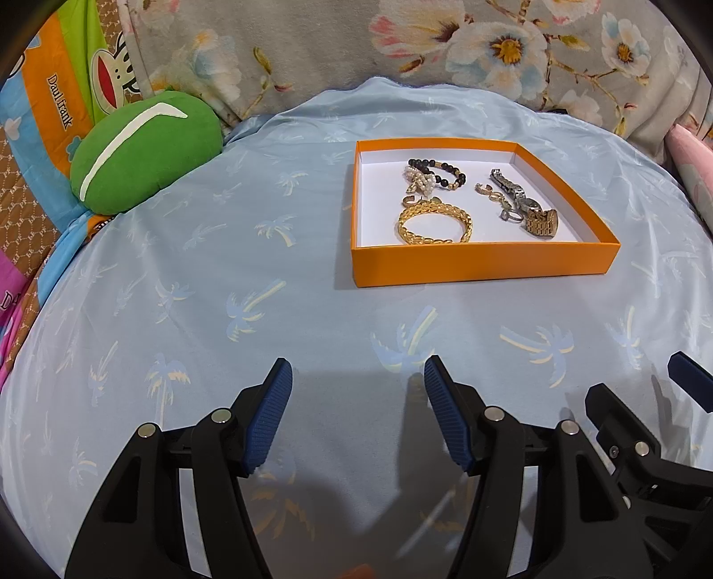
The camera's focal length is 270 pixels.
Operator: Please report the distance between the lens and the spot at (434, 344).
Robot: 5.5 in
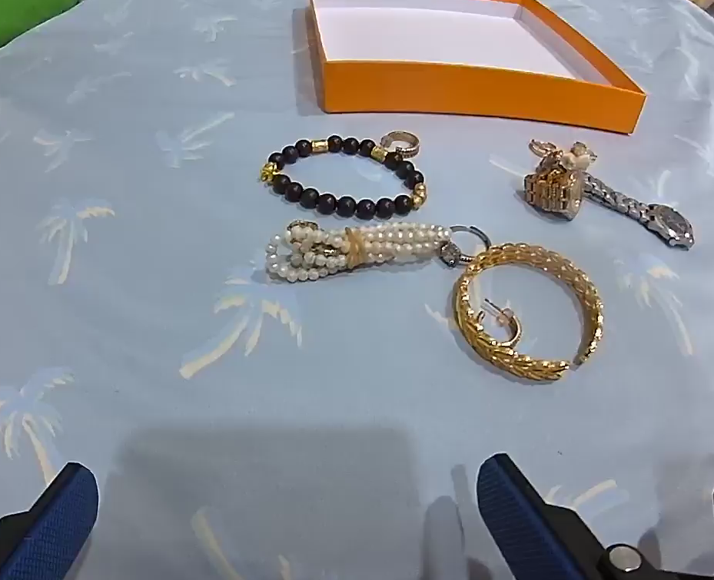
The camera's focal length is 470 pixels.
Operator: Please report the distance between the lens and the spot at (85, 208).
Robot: 7.7 in
